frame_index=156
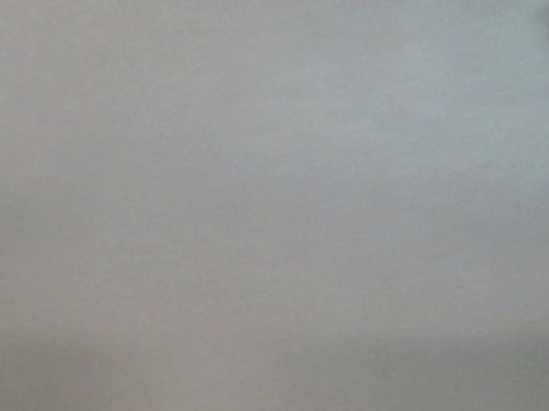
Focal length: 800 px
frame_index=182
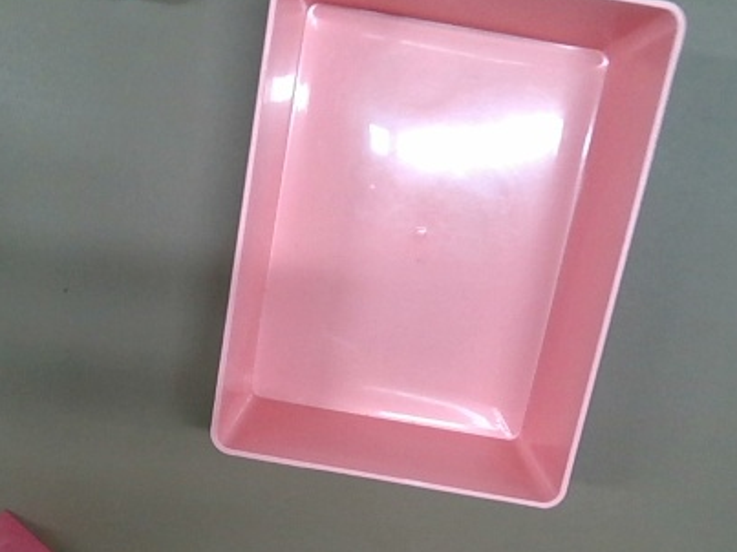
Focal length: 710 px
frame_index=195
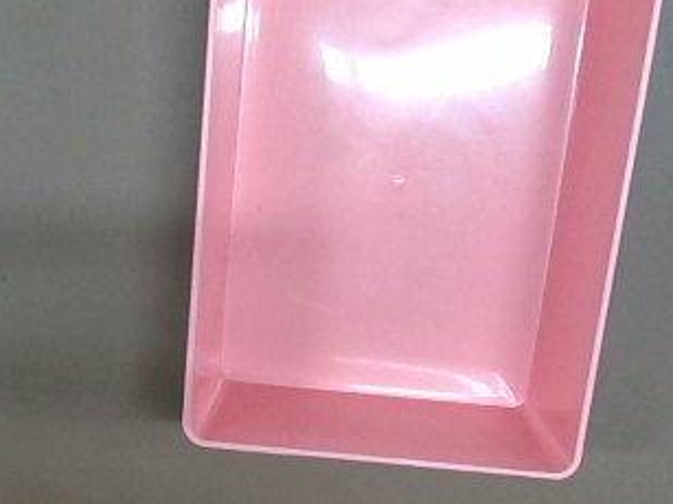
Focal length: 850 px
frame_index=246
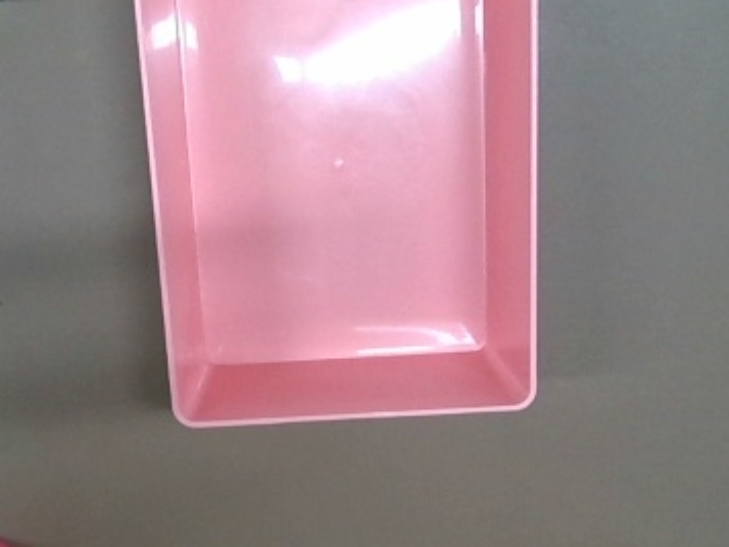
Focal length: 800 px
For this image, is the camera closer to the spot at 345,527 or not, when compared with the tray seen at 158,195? No.
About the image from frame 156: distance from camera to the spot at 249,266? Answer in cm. 36.9 centimeters from the camera.
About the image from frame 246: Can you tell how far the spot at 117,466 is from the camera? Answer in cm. Somewhere near 62.9 centimeters.
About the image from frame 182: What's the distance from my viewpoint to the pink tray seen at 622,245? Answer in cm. Around 45.5 centimeters.
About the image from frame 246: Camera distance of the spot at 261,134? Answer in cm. Its depth is about 58.4 centimeters.
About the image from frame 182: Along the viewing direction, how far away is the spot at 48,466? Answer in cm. Depth: 56.9 centimeters.
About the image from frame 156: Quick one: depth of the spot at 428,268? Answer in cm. That's 38.5 centimeters.
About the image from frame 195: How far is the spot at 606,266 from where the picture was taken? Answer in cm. The camera is 50.1 centimeters from the spot at 606,266.
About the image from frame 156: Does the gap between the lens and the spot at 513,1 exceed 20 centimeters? Yes.
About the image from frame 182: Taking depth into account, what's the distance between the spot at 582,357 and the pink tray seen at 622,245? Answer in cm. Roughly 8.0 centimeters.
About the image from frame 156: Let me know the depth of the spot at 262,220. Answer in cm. It's roughly 36.9 centimeters from the lens.
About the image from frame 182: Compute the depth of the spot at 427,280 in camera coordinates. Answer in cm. About 54.9 centimeters from the camera.
